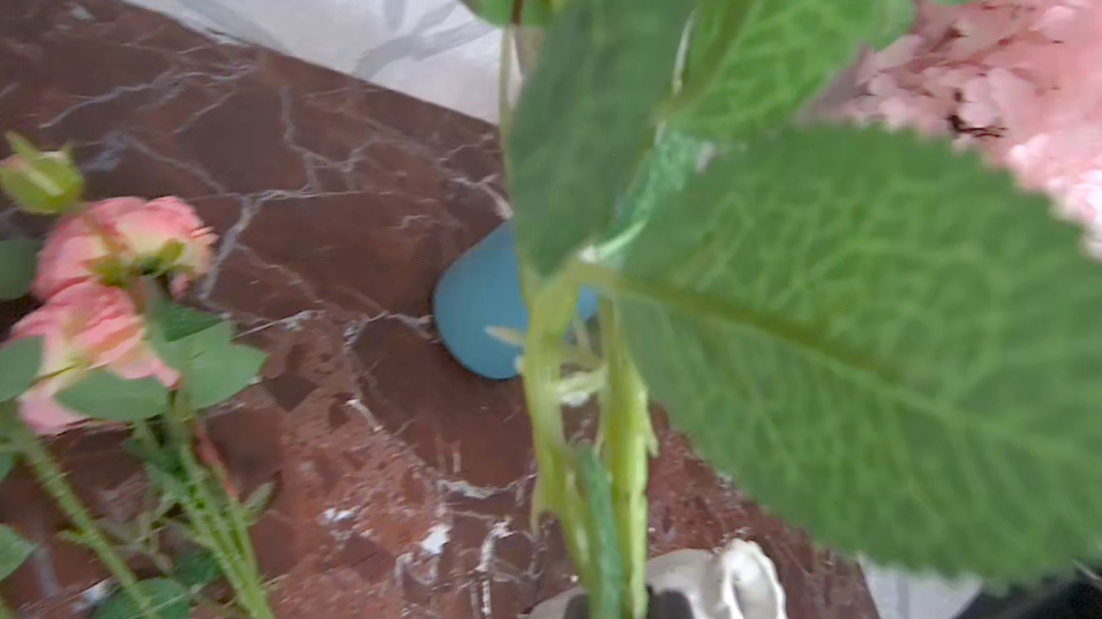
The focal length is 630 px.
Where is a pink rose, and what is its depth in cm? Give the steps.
Location: (125, 238)
Edges: (120, 197), (125, 283)
Span in pixels = √((125 - 120)² + (283 - 197)²) = 86 px
True span ≈ 4.2 cm
Distance = focal length · true span / span in pixels = 630 · 4.2 / 86 = 30.8 cm
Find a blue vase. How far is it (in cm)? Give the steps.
Location: (476, 292)
Edges: (470, 249), (491, 379)
Span in pixels = √((491 - 470)² + (379 - 249)²) = 132 px
True span ≈ 9.6 cm
Distance = focal length · true span / span in pixels = 630 · 9.6 / 132 = 45.8 cm
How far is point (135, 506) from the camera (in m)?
0.318
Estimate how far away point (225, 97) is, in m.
0.458
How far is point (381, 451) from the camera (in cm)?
42.1
